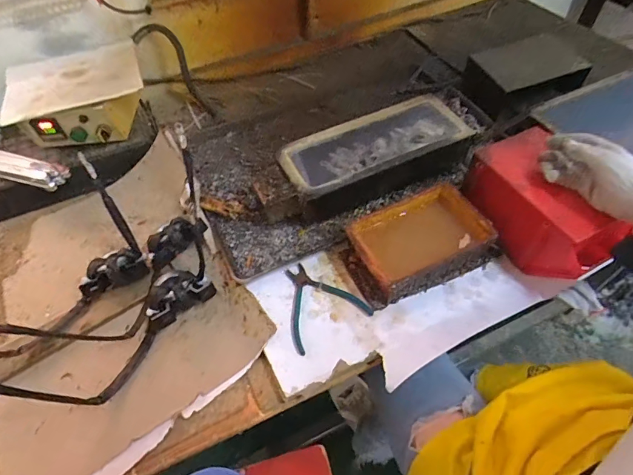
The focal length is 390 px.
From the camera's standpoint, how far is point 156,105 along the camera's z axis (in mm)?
971

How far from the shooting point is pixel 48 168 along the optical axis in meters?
0.74

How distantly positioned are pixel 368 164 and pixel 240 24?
604mm

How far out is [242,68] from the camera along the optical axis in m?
1.10

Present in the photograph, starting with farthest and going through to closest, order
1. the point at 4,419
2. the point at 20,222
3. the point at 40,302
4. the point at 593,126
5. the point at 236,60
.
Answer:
1. the point at 236,60
2. the point at 593,126
3. the point at 20,222
4. the point at 40,302
5. the point at 4,419

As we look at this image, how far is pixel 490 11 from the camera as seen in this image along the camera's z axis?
1.30 meters

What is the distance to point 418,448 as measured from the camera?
0.53 metres

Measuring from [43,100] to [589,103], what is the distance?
1138mm

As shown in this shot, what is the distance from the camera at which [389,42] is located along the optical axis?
1.12 m

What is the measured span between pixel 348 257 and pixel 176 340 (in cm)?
30.6

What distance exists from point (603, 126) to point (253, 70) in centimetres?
90.8

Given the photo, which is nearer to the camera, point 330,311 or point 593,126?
point 330,311

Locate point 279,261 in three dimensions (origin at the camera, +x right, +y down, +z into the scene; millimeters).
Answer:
(-63, 41, 665)

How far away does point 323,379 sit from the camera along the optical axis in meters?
0.55

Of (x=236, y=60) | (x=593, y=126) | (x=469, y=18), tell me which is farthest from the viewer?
(x=469, y=18)

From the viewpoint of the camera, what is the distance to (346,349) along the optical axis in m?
0.57

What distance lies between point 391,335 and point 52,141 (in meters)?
0.75

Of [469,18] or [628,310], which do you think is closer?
[469,18]

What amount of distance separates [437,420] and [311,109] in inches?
27.46

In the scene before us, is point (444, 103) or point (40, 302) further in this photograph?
point (444, 103)

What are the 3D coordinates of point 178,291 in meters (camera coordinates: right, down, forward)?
(-0.217, 0.084, 0.613)

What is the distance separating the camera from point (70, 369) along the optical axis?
1.965 feet

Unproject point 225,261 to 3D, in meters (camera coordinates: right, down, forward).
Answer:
(-0.153, 0.040, 0.657)
